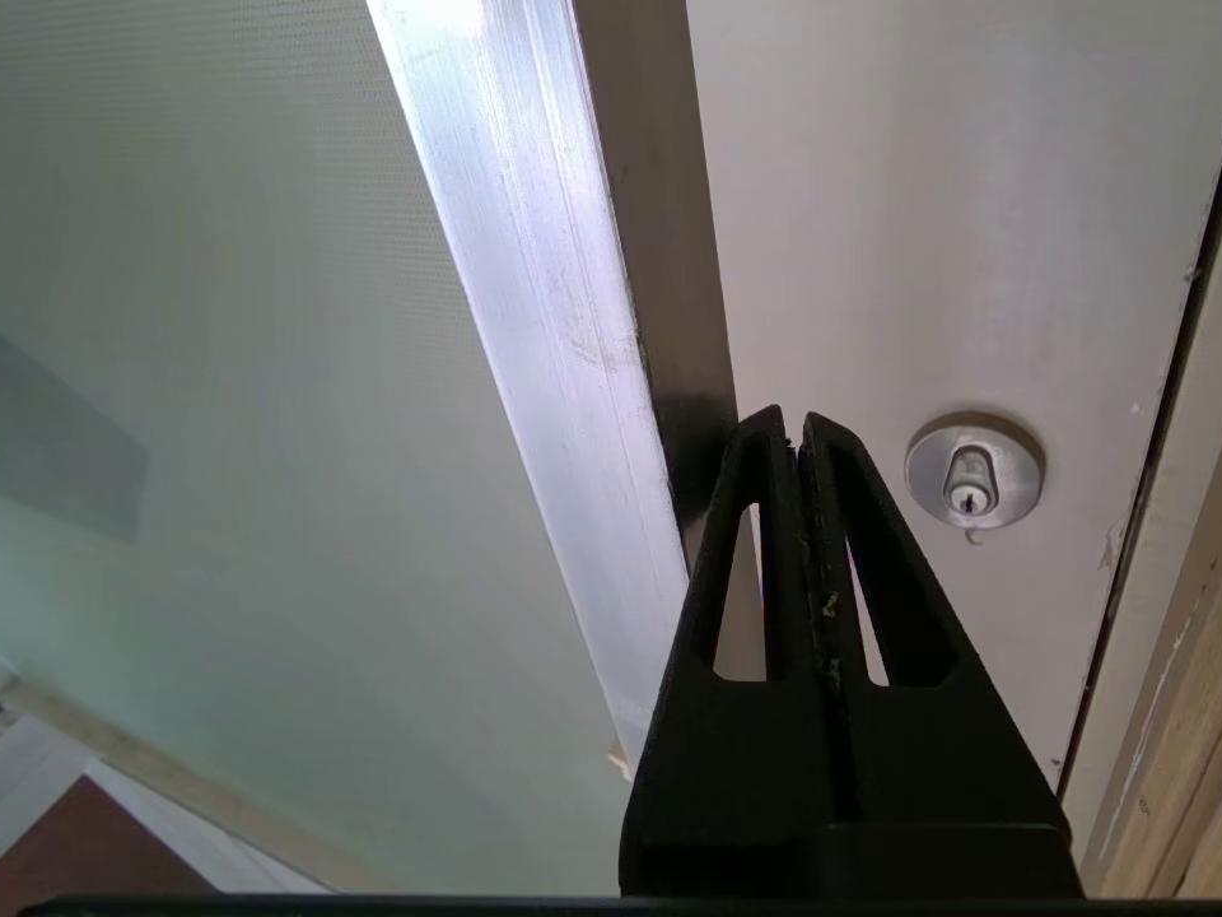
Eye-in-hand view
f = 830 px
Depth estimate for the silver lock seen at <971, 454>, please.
roughly 29cm

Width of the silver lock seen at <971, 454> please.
roughly 5cm

